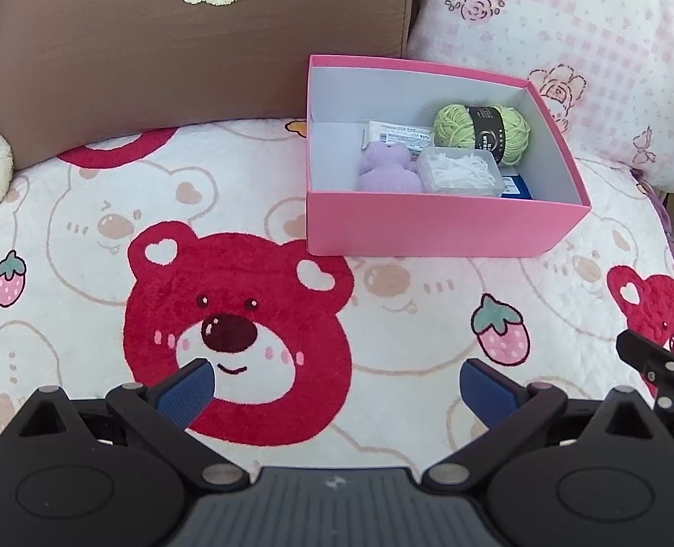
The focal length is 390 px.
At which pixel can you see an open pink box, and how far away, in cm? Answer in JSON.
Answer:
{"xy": [438, 228], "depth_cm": 35.4}

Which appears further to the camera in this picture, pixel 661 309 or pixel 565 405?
pixel 661 309

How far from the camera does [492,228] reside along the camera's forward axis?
355mm

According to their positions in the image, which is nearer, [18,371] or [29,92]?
[18,371]

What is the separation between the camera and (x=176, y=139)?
450mm

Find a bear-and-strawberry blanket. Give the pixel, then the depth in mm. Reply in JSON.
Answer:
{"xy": [72, 243], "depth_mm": 381}

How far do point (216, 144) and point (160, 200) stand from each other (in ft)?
0.333

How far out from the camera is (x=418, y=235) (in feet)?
1.194

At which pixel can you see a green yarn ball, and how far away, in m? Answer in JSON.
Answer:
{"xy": [482, 127], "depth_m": 0.410}

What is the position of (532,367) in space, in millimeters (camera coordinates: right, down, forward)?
(203, 98, 356)

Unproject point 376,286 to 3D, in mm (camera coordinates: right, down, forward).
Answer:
(40, 13, 391)

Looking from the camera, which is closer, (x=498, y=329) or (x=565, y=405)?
(x=565, y=405)

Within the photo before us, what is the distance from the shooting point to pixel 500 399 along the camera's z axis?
0.343 ft

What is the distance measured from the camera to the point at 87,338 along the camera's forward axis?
0.333 metres

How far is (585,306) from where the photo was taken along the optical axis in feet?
1.278

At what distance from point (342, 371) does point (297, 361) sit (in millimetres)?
42

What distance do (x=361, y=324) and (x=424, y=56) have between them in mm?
341

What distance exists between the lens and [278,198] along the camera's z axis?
42.4cm

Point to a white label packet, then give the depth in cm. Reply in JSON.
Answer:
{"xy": [397, 135], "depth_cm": 45.0}

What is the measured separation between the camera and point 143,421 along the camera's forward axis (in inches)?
2.94

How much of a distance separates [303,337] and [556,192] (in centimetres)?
32.0
